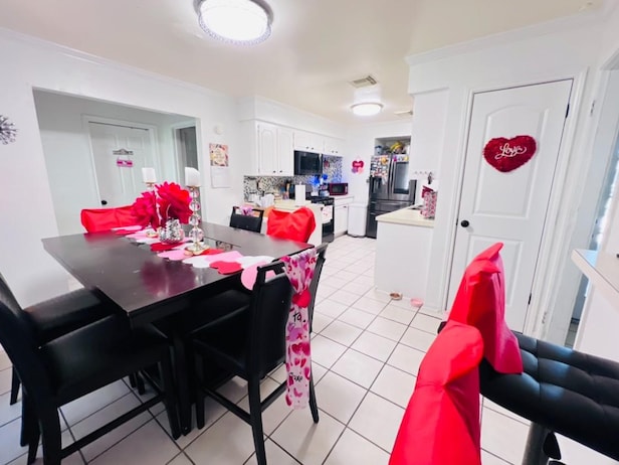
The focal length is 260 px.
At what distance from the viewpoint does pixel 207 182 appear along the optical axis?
3.73 m

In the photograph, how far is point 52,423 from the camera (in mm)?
1018

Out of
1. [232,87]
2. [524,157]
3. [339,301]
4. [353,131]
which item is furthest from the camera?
[353,131]

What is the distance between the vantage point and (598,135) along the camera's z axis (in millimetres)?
1751

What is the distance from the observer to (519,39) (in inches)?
76.1

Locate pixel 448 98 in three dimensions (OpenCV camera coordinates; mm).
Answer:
(1237, -1193, 2271)

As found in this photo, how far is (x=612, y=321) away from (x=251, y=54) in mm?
3087

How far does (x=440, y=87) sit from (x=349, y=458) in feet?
9.20

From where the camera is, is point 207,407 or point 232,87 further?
point 232,87

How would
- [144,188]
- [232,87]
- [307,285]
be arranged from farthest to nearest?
[144,188] → [232,87] → [307,285]

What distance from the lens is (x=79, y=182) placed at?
3460mm

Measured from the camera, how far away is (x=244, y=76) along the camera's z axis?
3018 millimetres

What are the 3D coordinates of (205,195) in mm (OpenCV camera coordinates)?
(-1494, -529, 3731)

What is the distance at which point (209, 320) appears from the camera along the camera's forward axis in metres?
1.54

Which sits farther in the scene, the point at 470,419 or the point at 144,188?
the point at 144,188

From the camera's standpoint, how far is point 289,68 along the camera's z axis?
9.01 ft

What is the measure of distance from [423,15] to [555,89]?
1123 mm

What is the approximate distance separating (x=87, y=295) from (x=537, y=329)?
3.36 meters

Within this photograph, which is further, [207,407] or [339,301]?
[339,301]

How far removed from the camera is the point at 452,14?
176 cm

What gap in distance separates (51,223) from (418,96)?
12.2 ft

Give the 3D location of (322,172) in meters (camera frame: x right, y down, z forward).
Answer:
(0.28, -1.33, 5.70)

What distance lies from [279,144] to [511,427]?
4.20 meters
